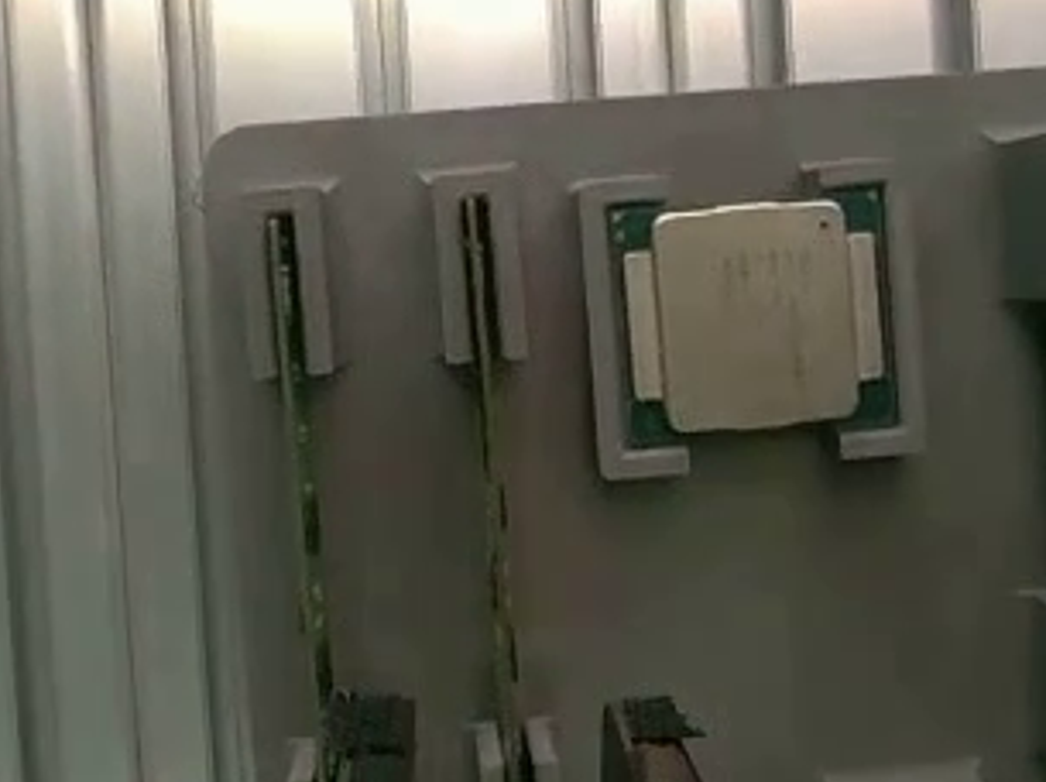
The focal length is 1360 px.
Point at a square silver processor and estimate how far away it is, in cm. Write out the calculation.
Position in the image: (749, 279)
Endpoints: (747, 207), (765, 426)
Apparent span = sqrt((765 - 747)^2 + (426 - 207)^2) = 220 px
Actual span: about 4.2 cm
Depth = focal length * actual span / apparent span = 1360 * 4.2 / 220 = 26.0 cm
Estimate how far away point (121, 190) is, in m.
0.28
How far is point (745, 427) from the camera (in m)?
0.26
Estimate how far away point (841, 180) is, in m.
0.26
